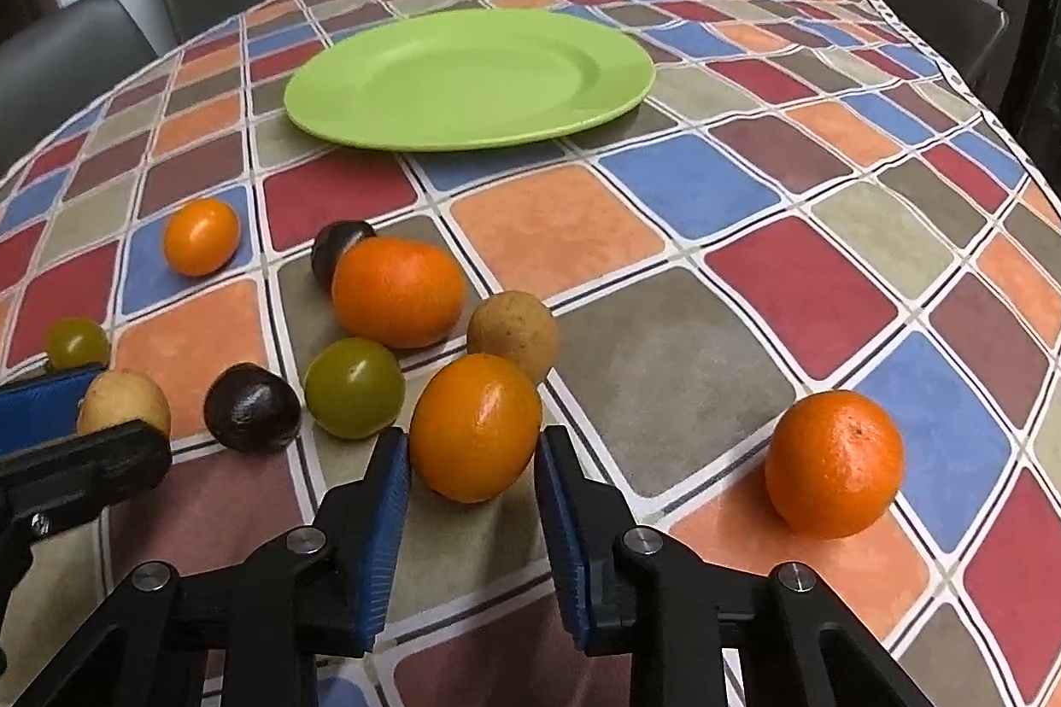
### To slide the big orange located at <395, 291> toward the small orange located at <837, 457>, which way should I push it, left or right, from the camera's view?
right

### Suppose a bug flipped the camera feed horizontally. Would the tan fruit located at <514, 325> then show up to the right or left of the small orange located at <837, 457>?
right

### If the camera's near clipping plane were pushed steadily outward, which of the small orange located at <837, 457> or the big orange located at <395, 291> would get clipped first?
the small orange

